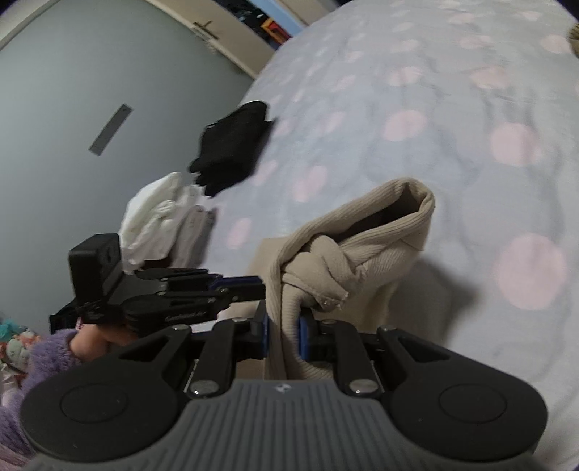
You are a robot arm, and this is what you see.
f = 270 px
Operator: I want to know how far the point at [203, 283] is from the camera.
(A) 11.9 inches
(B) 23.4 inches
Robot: (A)
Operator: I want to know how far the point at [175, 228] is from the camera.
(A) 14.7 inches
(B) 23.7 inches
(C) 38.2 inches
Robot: (B)
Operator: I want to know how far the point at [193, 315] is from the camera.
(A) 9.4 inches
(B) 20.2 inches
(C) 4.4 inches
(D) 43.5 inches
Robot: (A)
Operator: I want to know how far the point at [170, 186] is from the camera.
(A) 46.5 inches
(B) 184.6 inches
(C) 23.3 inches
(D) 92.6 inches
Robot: (C)
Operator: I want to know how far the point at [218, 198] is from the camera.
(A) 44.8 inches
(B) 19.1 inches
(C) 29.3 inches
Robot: (C)
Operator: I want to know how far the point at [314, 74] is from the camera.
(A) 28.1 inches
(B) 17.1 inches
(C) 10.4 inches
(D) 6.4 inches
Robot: (A)
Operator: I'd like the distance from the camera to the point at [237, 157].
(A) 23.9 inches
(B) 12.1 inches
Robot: (A)
